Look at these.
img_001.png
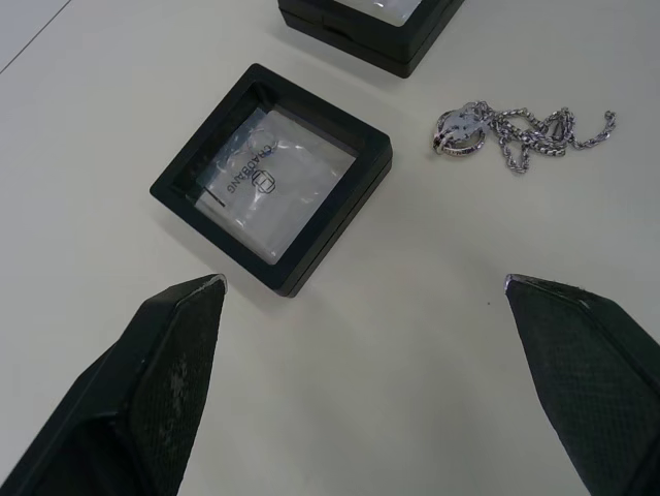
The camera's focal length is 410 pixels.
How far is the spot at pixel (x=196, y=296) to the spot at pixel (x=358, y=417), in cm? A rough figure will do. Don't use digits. Nine centimetres.
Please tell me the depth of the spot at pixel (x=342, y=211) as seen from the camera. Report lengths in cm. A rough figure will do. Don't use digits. Sixteen centimetres.
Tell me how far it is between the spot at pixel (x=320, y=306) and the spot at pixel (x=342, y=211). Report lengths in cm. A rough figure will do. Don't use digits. Four centimetres.
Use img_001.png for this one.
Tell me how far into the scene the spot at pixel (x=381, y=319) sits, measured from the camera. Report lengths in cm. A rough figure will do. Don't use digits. Sixteen centimetres.
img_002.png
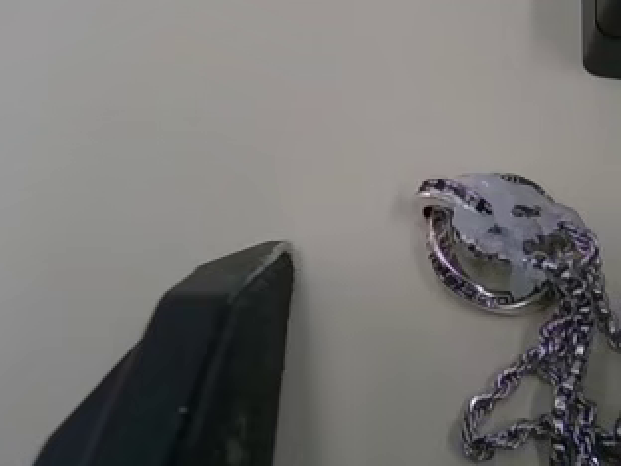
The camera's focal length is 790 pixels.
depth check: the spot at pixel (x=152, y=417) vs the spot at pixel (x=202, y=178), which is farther The spot at pixel (x=202, y=178).
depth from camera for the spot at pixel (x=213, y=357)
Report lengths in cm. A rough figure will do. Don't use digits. Seven centimetres.
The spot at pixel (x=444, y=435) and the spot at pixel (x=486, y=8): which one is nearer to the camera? The spot at pixel (x=444, y=435).
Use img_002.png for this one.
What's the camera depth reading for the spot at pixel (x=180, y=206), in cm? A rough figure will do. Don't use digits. Eleven centimetres.
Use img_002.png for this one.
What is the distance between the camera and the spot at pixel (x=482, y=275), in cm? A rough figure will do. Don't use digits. Ten centimetres.
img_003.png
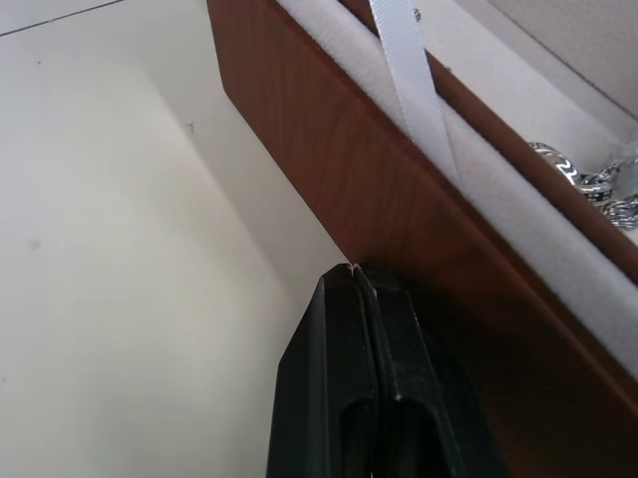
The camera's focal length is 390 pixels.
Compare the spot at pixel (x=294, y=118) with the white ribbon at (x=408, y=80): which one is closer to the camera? The white ribbon at (x=408, y=80).
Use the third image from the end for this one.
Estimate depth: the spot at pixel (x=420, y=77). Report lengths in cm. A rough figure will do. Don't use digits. Eighteen centimetres.
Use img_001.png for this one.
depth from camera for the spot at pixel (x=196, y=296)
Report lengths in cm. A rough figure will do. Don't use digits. Eight centimetres.
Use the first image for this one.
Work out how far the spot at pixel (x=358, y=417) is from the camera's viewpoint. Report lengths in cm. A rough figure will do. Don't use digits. Fourteen centimetres.
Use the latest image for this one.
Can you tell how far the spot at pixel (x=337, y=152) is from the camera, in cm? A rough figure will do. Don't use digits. Eight centimetres.
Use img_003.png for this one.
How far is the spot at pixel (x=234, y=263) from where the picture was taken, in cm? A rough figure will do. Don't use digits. Eleven centimetres.
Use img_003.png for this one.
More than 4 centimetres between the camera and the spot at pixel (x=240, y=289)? Yep.
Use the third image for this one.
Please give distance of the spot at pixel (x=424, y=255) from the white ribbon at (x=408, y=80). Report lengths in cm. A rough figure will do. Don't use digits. Three centimetres.
